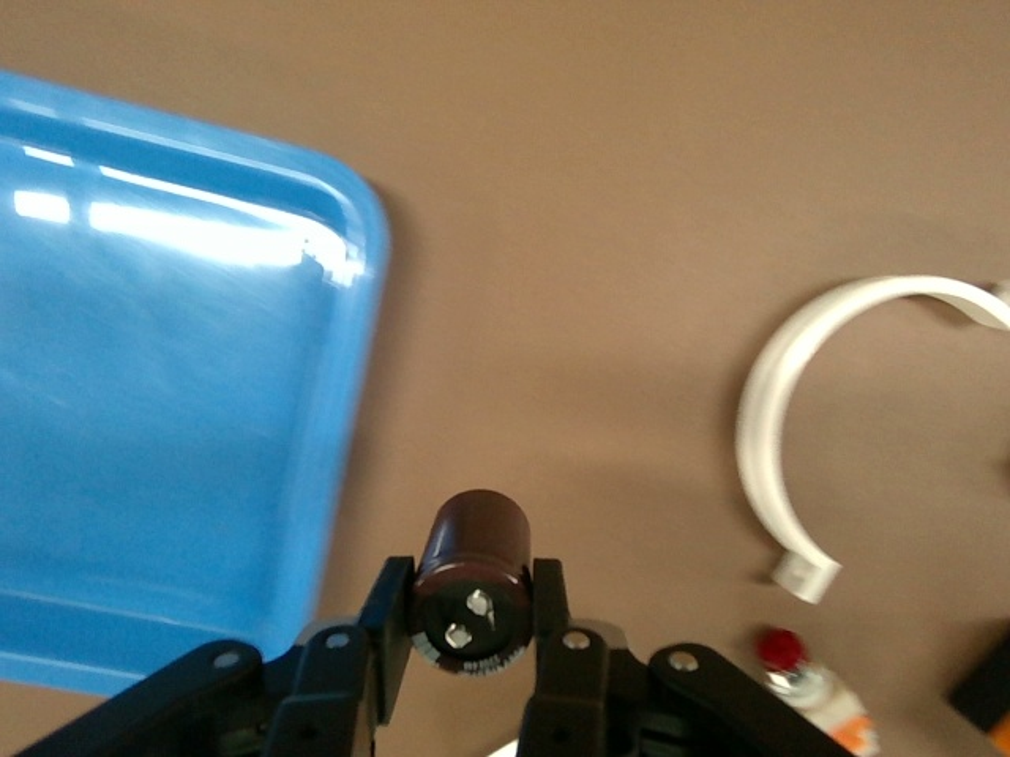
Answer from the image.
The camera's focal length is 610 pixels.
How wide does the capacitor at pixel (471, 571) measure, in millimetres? 27 millimetres, roughly.
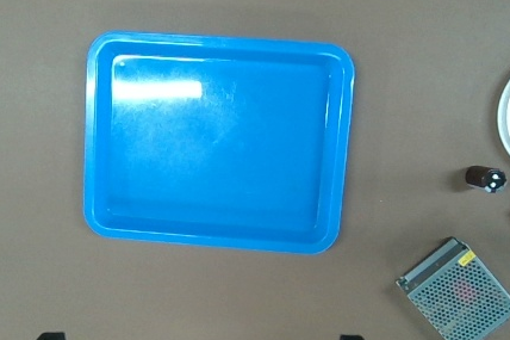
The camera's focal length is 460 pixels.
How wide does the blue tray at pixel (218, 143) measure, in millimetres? 337 millimetres, roughly.
